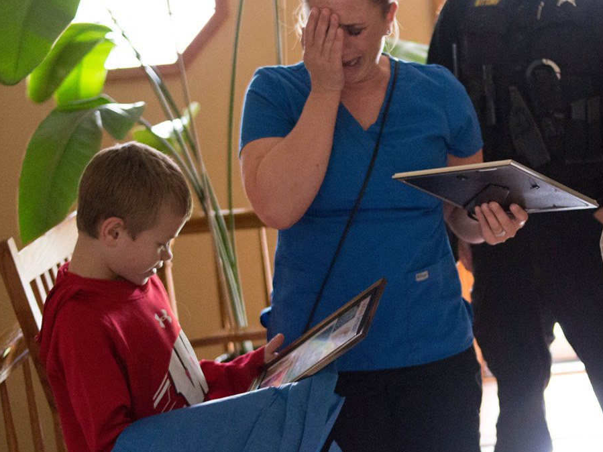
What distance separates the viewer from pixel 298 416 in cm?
148

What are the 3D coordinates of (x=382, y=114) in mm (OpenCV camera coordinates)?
(128, -176, 1655)

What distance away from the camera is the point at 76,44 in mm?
3240

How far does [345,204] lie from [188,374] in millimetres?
356

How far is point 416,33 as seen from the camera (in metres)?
4.45

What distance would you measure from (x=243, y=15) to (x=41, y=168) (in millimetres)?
1665

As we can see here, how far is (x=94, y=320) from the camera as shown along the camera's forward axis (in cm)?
152

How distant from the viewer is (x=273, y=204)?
161 cm

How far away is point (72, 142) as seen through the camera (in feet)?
10.5

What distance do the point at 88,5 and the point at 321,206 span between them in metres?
3.46

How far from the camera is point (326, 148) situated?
159cm

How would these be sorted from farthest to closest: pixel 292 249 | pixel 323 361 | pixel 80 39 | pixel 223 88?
pixel 223 88 > pixel 80 39 > pixel 292 249 > pixel 323 361

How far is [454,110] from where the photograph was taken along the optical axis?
172 cm

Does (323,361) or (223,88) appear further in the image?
(223,88)

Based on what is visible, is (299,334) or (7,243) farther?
(7,243)

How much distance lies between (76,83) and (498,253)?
1620 millimetres

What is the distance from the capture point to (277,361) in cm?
163

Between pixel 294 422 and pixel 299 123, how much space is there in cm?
45

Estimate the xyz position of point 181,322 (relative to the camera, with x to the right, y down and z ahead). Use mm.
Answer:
(-543, 444, 4924)

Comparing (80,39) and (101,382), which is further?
(80,39)

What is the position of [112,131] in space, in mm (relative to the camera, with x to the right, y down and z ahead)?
(-551, -280, 3186)

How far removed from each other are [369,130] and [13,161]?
11.0 feet

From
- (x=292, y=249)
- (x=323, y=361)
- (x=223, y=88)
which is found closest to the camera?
(x=323, y=361)
